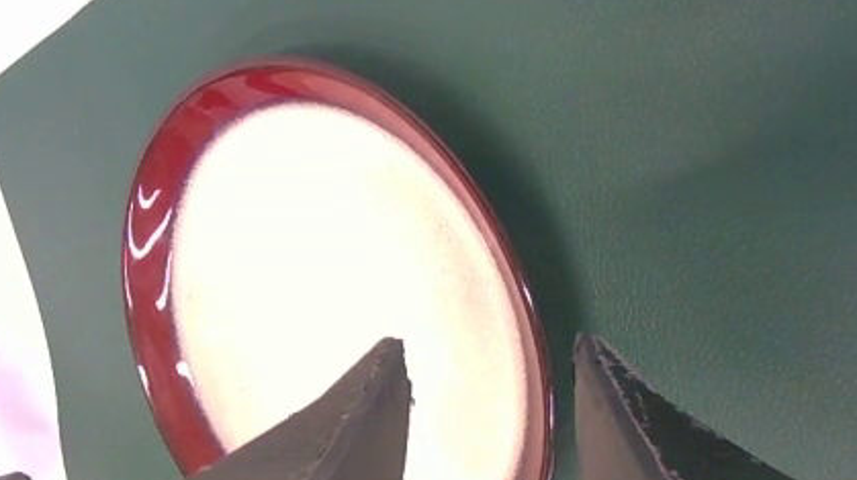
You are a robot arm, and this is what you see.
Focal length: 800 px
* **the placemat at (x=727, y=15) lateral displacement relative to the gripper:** right by 5.8 centimeters
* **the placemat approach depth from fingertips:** 9.2 centimeters
